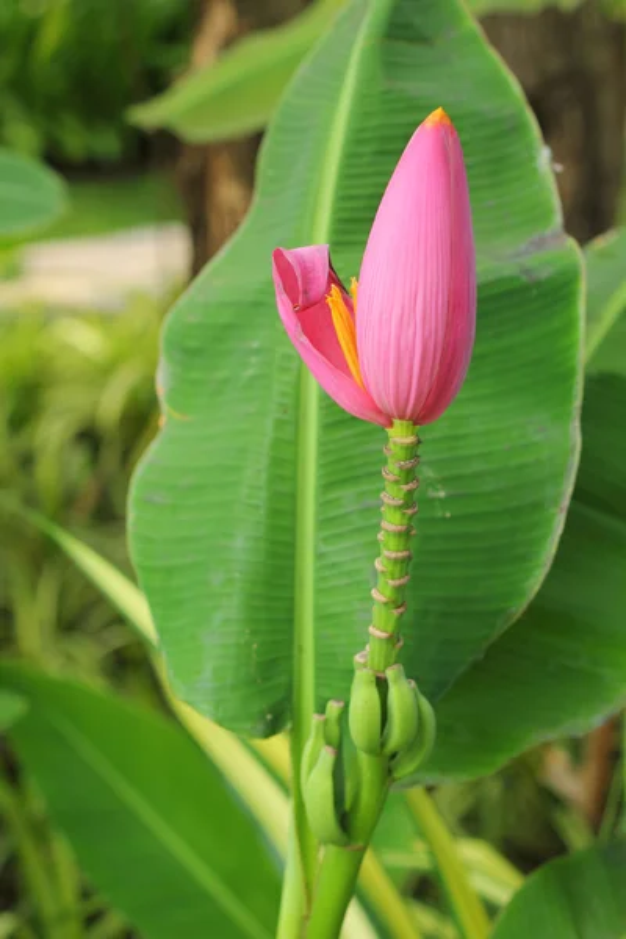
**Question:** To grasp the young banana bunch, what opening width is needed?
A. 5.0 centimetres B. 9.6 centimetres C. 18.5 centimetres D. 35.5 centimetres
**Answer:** A. 5.0 centimetres

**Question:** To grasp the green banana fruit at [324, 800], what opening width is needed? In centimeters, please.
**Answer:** 1.3 centimetres

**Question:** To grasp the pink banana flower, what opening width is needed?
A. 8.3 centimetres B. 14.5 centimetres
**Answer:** A. 8.3 centimetres

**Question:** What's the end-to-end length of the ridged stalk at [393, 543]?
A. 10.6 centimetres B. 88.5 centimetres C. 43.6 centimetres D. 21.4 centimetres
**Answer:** A. 10.6 centimetres

